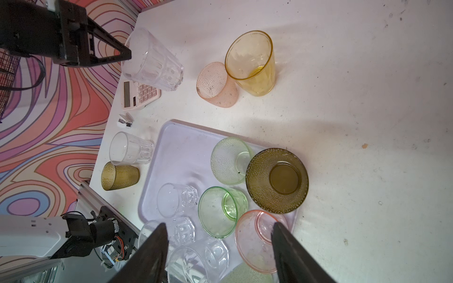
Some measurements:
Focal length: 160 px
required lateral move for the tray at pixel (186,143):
Left.
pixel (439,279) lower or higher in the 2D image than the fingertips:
Lower.
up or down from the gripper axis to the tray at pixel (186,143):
Down.
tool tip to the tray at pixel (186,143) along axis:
0.30 metres.
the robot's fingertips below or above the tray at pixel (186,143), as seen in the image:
Below.
